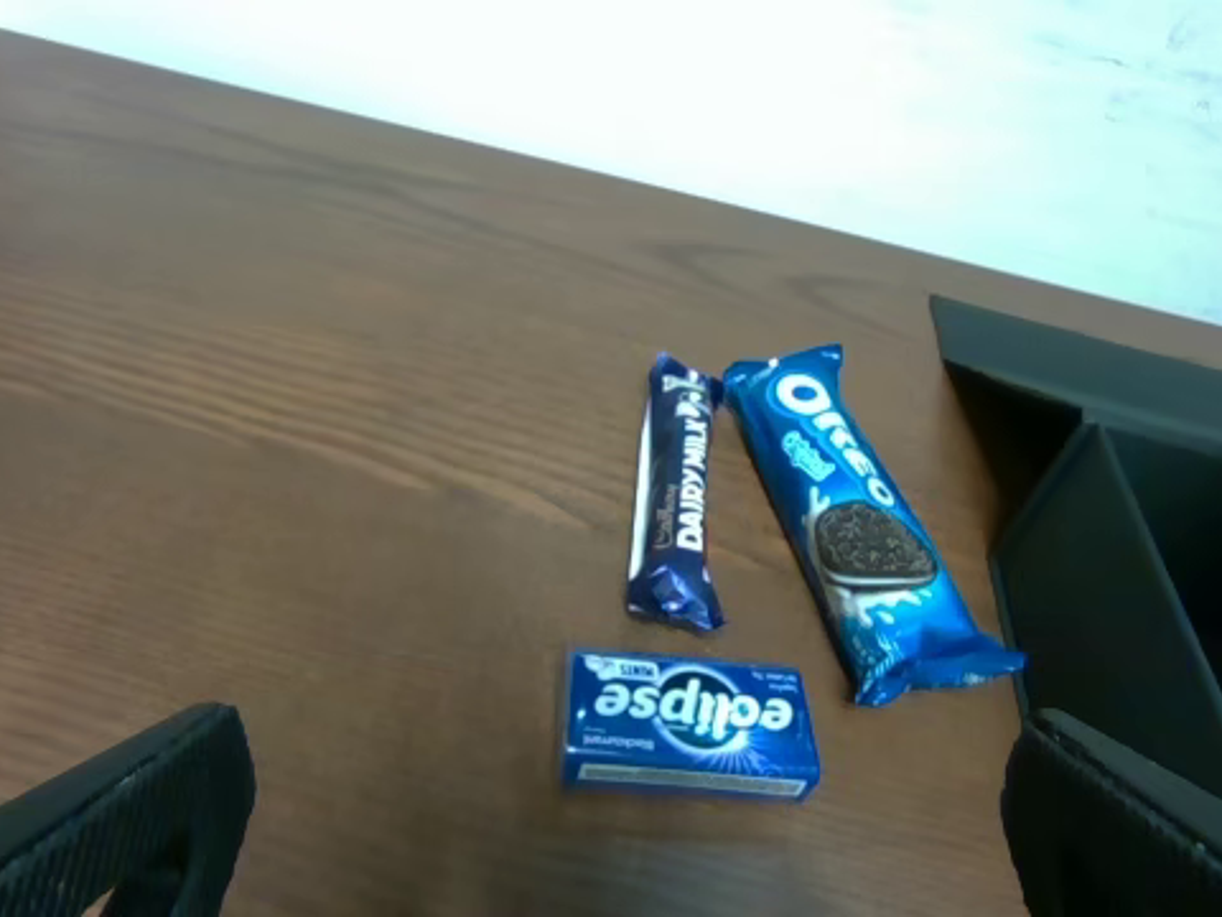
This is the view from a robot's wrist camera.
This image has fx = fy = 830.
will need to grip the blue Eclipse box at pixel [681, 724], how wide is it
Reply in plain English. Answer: The blue Eclipse box at pixel [681, 724] has a width of 0.039 meters.
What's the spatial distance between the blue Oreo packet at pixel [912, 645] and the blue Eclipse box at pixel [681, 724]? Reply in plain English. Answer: distance from the blue Oreo packet at pixel [912, 645] to the blue Eclipse box at pixel [681, 724] is roughly 0.084 meters
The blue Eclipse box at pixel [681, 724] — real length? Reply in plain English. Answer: End to end, the blue Eclipse box at pixel [681, 724] spans about 0.076 meters.
